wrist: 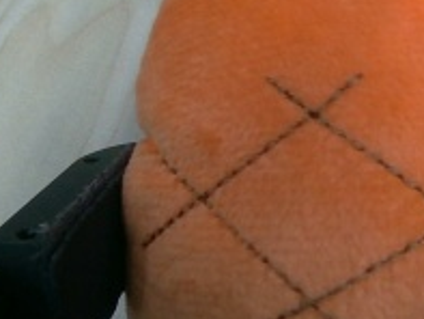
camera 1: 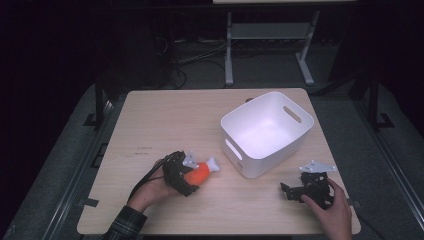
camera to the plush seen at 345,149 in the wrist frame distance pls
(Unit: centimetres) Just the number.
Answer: 6.2
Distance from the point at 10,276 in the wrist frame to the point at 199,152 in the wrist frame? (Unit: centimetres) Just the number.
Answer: 3.1
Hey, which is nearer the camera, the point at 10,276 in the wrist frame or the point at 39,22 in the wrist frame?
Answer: point at 10,276 in the wrist frame
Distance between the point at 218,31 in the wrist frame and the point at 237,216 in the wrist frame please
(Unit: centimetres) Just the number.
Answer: 2.8
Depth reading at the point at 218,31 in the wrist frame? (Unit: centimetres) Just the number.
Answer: 7.1
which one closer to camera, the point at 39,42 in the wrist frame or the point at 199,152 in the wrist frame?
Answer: point at 199,152 in the wrist frame
